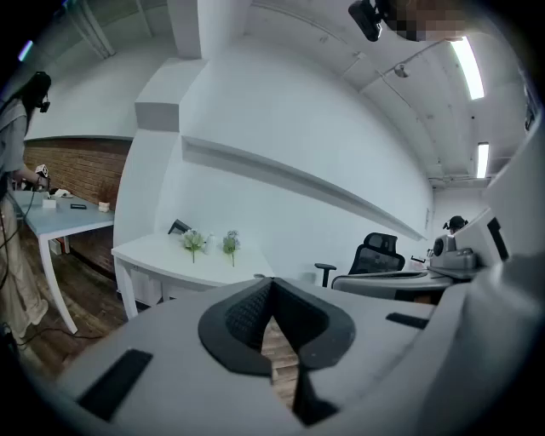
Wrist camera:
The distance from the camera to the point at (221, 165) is 38.8 in.
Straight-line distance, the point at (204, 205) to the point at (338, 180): 47.3 in.
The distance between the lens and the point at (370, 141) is 48.6 in.
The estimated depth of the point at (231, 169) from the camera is 39.7 in.
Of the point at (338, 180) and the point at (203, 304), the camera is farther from the point at (338, 180).
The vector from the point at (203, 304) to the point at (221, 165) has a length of 43.4 in.
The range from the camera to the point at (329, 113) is 41.5 in.
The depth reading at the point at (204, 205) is 38.1 in.
